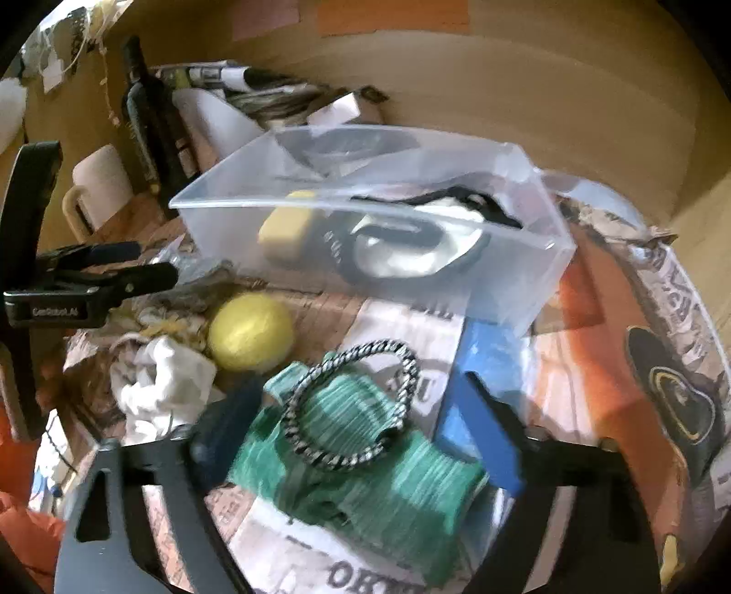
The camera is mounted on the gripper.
What's the depth to the surface at (218, 448)? (Unit: cm) Round it.
7 cm
Which one's further back, the surface at (547, 158) or the surface at (332, 249)?
the surface at (547, 158)
Find the real distance, not the image one, between the surface at (442, 385) and the surface at (547, 158). (Unit: cm) Round it.
31 cm
Between the surface at (442, 385) and the surface at (320, 174), which is further from where the shot was taken?
the surface at (320, 174)
Please tell me the depth of the surface at (257, 205) as seen from the camera. (Unit: cm) Round it.
14 cm
